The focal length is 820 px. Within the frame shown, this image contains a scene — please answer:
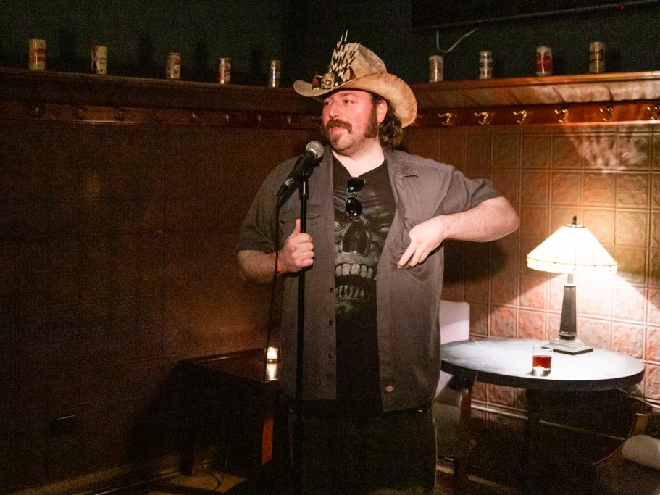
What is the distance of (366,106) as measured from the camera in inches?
99.8

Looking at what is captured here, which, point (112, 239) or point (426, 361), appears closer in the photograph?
point (426, 361)

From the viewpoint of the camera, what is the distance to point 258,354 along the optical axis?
14.9 feet

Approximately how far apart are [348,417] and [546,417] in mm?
2287

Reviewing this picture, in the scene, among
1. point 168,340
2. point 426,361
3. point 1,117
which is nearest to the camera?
point 426,361

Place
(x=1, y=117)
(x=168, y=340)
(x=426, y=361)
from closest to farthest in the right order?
(x=426, y=361)
(x=1, y=117)
(x=168, y=340)

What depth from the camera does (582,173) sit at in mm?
4132

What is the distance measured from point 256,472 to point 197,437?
27.2 inches

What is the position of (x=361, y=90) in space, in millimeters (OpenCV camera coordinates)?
(101, -494, 2573)

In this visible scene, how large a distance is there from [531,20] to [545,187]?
88cm

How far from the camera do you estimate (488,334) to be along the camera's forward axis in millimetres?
4551

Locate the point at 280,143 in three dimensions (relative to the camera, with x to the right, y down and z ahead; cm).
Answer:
(-29, -61, 480)

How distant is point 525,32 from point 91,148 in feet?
7.61

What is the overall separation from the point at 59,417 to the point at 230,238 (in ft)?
4.32

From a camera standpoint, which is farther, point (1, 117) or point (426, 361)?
point (1, 117)

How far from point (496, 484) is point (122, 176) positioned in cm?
243

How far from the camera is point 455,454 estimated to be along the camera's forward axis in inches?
132

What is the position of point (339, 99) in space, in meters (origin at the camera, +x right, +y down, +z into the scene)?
(0.03, -0.46, 2.53)

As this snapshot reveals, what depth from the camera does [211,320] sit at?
4.60 metres

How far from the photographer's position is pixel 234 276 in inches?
184

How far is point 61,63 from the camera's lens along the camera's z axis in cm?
402

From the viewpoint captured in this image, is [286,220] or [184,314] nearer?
[286,220]

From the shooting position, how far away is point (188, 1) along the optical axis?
4542mm
